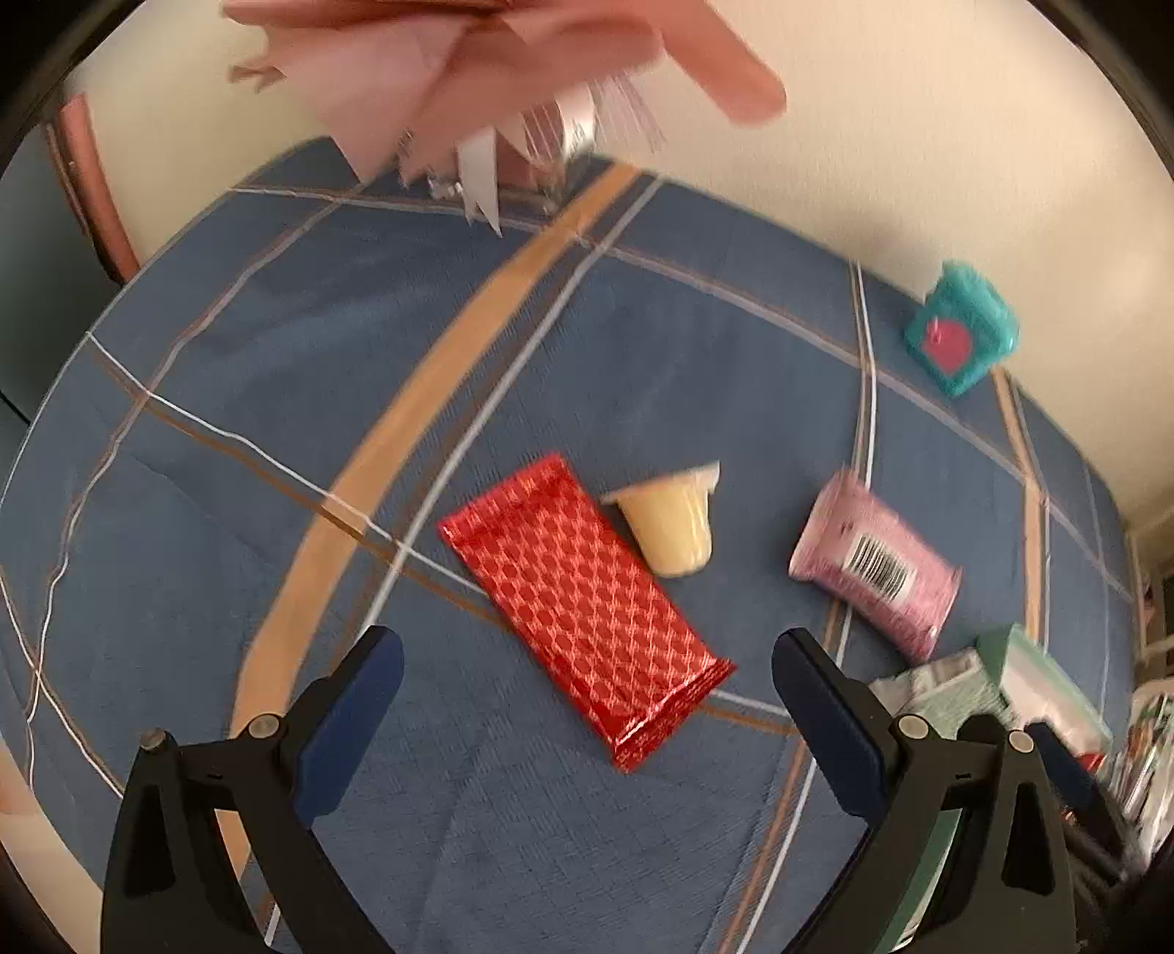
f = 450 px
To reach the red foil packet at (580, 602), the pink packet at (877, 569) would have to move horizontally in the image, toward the left.
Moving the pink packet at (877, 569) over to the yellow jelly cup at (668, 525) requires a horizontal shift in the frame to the left.
